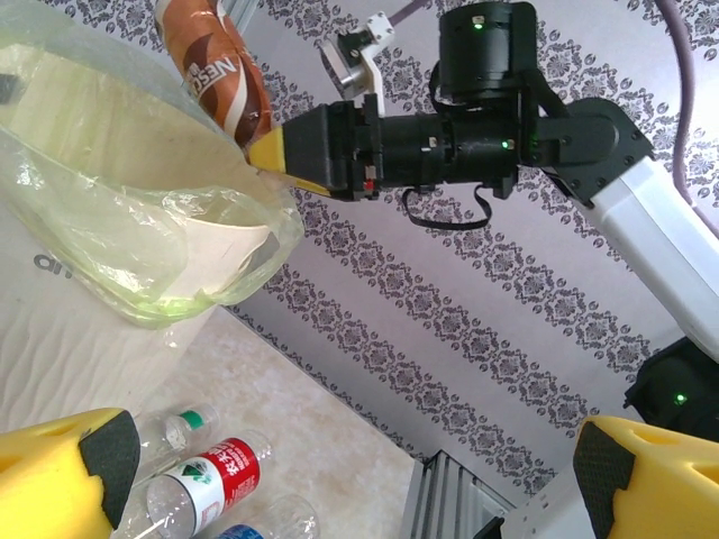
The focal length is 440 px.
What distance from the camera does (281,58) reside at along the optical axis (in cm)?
72.9

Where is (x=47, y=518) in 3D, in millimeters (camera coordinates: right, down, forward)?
(-48, 39, 69)

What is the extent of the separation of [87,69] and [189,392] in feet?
1.260

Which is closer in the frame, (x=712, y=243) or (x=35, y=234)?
(x=35, y=234)

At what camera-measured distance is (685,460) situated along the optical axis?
0.069m

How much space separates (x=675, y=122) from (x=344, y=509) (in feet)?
2.206

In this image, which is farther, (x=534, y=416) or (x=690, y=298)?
(x=534, y=416)

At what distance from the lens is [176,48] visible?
0.331 meters

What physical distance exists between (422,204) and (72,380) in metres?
0.536

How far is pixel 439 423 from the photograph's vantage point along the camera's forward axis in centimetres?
78.2

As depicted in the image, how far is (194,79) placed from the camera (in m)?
0.331

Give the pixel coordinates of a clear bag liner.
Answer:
(135,215)

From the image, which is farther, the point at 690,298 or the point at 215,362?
the point at 215,362

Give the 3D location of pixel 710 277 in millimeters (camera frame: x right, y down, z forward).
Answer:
(262, 3, 319)

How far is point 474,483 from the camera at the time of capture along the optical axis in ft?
2.525

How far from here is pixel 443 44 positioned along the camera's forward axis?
0.320 meters

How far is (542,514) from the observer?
16.62 inches

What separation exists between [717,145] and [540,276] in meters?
0.280
